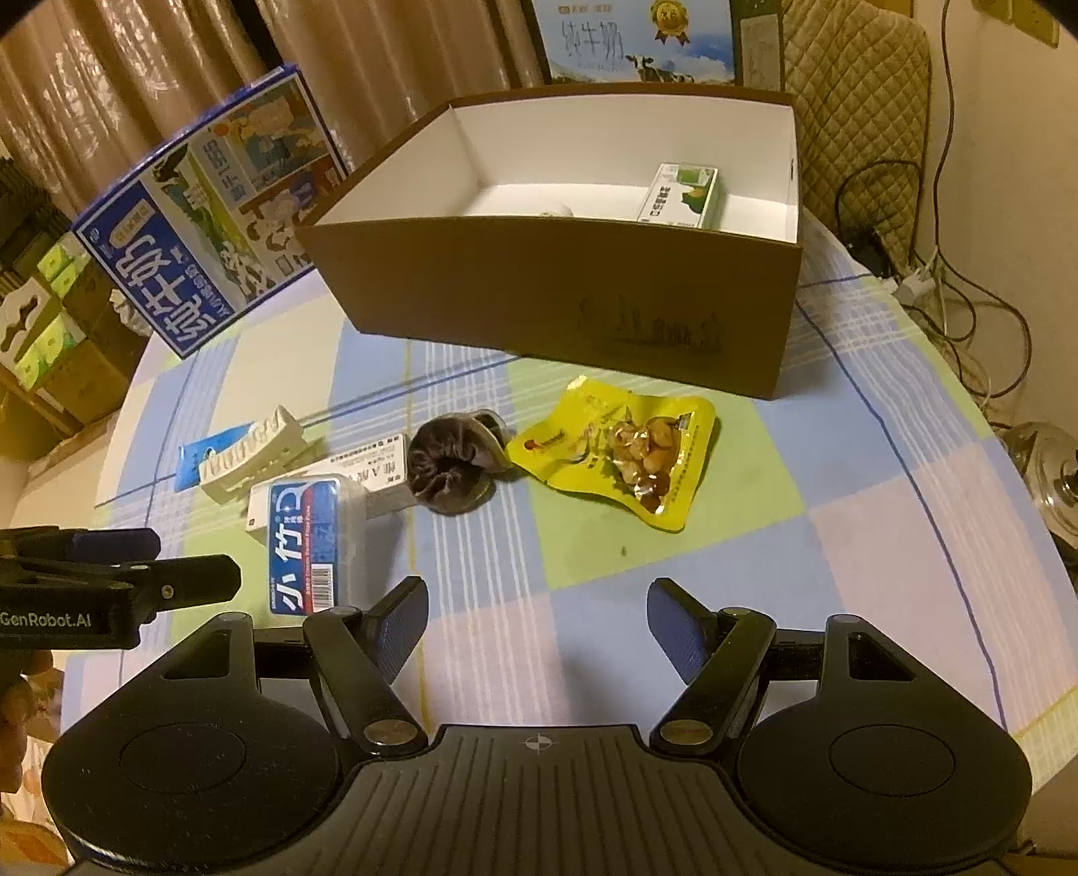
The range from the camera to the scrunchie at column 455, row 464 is 29 cm.
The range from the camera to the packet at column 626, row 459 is 28 cm.
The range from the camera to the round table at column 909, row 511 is 23 cm.
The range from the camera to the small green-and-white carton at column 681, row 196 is 37 cm.
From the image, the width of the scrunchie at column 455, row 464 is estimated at 6 cm.
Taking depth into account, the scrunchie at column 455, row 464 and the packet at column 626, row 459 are 10 cm apart.
